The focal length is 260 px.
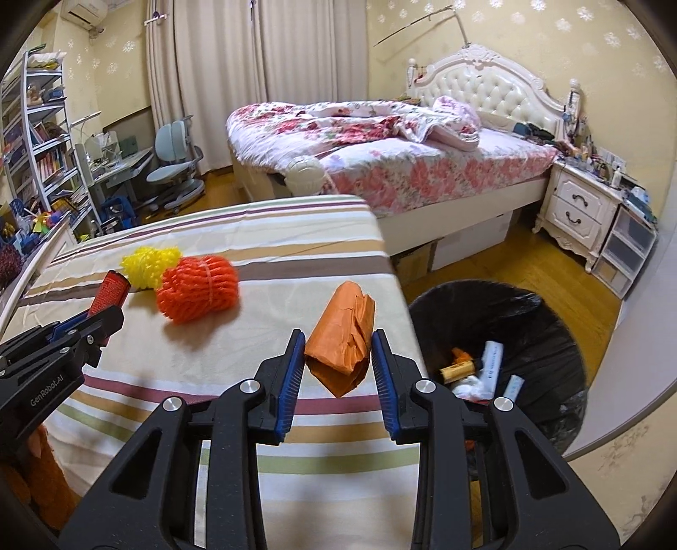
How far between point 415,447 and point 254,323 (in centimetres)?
15.6

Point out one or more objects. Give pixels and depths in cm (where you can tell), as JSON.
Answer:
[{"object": "folded orange paper bag", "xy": [343, 338], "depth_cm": 11.3}, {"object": "orange-red foam net roll", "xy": [198, 287]}, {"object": "white nightstand", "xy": [579, 211]}, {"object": "bed", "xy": [381, 152], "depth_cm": 66.7}, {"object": "desk chair", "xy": [173, 165], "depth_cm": 187.5}, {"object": "black-lined trash bin", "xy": [507, 359], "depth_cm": 32.0}]

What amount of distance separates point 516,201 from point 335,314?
4.780ft

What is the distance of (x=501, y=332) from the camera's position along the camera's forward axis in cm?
33.5

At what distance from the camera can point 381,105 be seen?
978mm

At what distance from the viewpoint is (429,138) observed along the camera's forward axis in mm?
781

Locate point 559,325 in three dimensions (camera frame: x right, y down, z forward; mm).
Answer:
(303, 72, 258)

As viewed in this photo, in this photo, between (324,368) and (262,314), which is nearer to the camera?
(324,368)

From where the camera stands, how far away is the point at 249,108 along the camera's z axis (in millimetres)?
1553

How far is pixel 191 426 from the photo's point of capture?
6.1 cm

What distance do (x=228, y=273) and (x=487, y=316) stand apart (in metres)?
0.351

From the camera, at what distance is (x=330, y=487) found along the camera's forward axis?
0.370ft

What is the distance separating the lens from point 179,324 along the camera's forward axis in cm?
20.7

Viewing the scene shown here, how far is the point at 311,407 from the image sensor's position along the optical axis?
154 millimetres

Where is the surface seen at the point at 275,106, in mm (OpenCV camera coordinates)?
(-474, -1237, 1616)

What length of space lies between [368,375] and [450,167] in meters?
0.821

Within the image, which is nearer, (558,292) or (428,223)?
(428,223)
